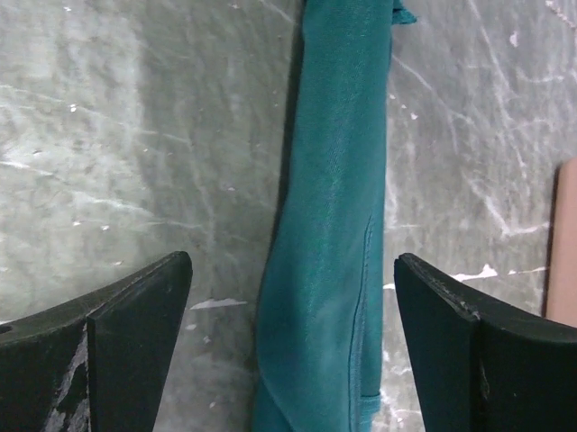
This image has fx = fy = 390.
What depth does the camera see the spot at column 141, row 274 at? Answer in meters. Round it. I'd say 0.12m.
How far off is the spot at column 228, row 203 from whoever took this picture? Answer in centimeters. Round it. About 17cm.
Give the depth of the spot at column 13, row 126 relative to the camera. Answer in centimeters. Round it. 12cm from the camera.
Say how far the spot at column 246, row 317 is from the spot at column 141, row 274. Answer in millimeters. 64mm
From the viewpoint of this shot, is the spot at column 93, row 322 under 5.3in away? Yes
